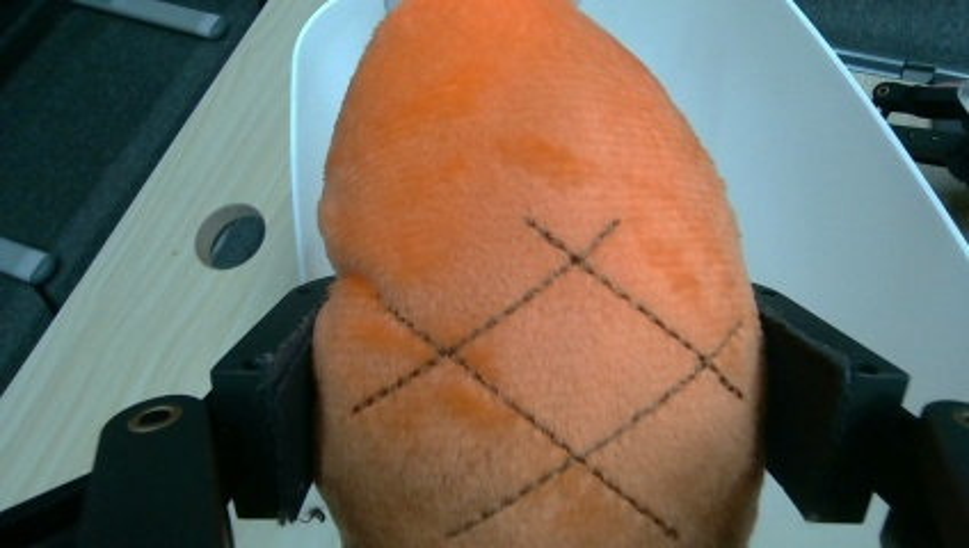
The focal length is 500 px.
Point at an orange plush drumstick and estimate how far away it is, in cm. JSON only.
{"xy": [538, 297], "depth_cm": 6.2}
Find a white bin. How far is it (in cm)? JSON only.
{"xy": [844, 195], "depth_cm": 18.0}
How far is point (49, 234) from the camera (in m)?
1.18
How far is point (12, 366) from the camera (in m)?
1.08
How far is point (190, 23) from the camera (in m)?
1.33
